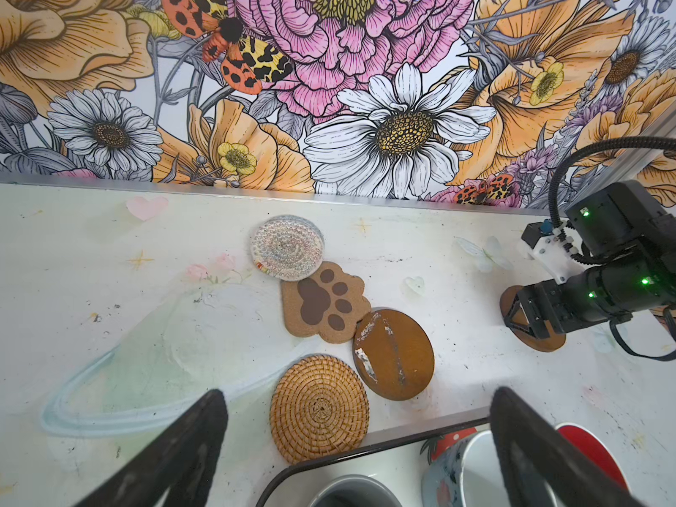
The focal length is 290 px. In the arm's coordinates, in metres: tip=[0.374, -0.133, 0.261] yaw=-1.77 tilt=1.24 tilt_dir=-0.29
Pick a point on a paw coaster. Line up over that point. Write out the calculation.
Paw coaster: pixel (326, 305)
Where the gripper would land: (292, 491)
Gap right in the image ≈ 0.018 m
Gap up in the image ≈ 0.188 m
Image right, in the arm's axes = (cos(yaw), sin(yaw)) = (cos(-1.77), sin(-1.77)) = (-0.198, -0.980)
Image up, in the arm's axes = (-sin(yaw), cos(yaw)) = (0.980, -0.198)
Move = gap right × image right + gap up × image up = 0.018 × (-0.198, -0.980) + 0.188 × (0.980, -0.198) = (0.181, -0.055) m
New position = tip + move = (0.374, -0.133) + (0.181, -0.055) = (0.555, -0.188) m
Distance to move = √(0.181² + (-0.055)²) = 0.189 m
Already lined up (within 0.02 m)? 0.189 ≥ 0.02, so no
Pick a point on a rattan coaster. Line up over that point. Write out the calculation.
Rattan coaster: pixel (318, 412)
Where the gripper would land: (292, 491)
Gap right in the image ≈ 0.018 m
Gap up in the image ≈ 0.063 m
Image right, in the arm's axes = (cos(yaw), sin(yaw)) = (cos(-1.77), sin(-1.77)) = (-0.198, -0.980)
Image up, in the arm's axes = (-sin(yaw), cos(yaw)) = (0.980, -0.198)
Move = gap right × image right + gap up × image up = 0.018 × (-0.198, -0.980) + 0.063 × (0.980, -0.198) = (0.058, -0.030) m
New position = tip + move = (0.374, -0.133) + (0.058, -0.030) = (0.432, -0.163) m
Distance to move = √(0.058² + (-0.030)²) = 0.065 m
Already lined up (within 0.02 m)? 0.065 ≥ 0.02, so no
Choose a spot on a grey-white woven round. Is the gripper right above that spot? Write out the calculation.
Grey-white woven round: pixel (287, 241)
Where the gripper would land: (292, 491)
Gap right in the image ≈ -0.051 m
Gap up in the image ≈ 0.275 m
Image right, in the arm's axes = (cos(yaw), sin(yaw)) = (cos(-1.77), sin(-1.77)) = (-0.198, -0.980)
Image up, in the arm's axes = (-sin(yaw), cos(yaw)) = (0.980, -0.198)
Move = gap right × image right + gap up × image up = -0.051 × (-0.198, -0.980) + 0.275 × (0.980, -0.198) = (0.280, -0.004) m
New position = tip + move = (0.374, -0.133) + (0.280, -0.004) = (0.654, -0.137) m
Distance to move = √(0.280² + (-0.004)²) = 0.280 m
Lined up (within 0.02 m)? 0.280 ≥ 0.02, so no
